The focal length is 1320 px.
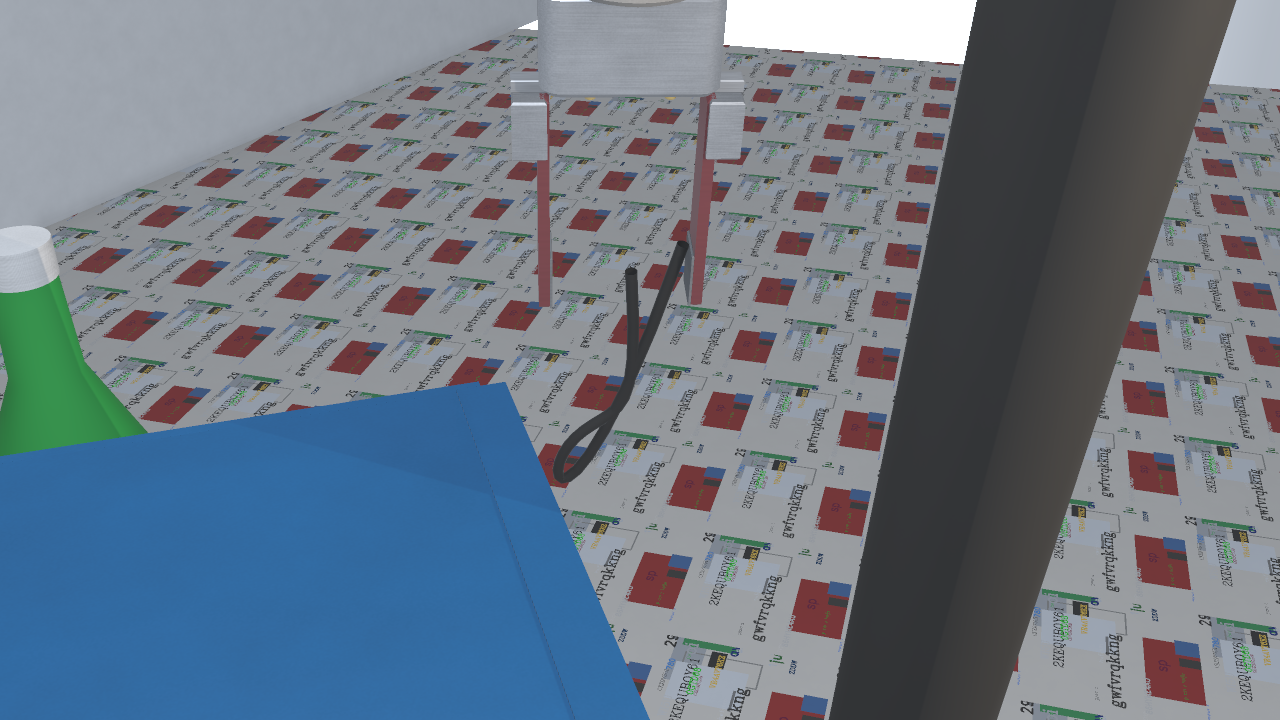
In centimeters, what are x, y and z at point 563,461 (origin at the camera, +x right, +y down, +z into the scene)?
(-4.1, 5.5, 71.4)

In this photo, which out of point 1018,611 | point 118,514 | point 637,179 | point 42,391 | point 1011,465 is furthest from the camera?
point 637,179

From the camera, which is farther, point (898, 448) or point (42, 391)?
point (42, 391)

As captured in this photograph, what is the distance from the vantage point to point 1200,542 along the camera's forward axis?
2.359 metres

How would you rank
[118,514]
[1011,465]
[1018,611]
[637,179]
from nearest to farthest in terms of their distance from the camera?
[1011,465]
[1018,611]
[118,514]
[637,179]

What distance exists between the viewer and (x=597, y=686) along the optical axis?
30.1 centimetres

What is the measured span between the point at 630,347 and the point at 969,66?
422 millimetres

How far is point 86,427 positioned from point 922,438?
42.1cm

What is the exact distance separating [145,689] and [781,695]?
1.818 m

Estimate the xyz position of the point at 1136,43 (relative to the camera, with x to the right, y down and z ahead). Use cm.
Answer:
(8.6, -5.5, 22.8)

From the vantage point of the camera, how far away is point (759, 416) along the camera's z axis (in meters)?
2.717

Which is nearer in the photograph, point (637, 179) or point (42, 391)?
point (42, 391)

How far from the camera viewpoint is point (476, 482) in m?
0.371

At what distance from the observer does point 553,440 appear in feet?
8.665

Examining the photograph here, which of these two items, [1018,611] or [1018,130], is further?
[1018,611]

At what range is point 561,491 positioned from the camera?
2492mm

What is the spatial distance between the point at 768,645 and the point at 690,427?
64.8 cm

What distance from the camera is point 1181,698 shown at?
2028 millimetres

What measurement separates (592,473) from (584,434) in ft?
6.070

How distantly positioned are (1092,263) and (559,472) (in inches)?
19.22

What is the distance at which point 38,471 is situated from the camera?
37.5 cm

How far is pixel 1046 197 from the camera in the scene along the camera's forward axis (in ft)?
0.816

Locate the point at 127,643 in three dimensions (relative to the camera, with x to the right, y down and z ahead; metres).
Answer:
(-0.122, 0.067, 0.314)
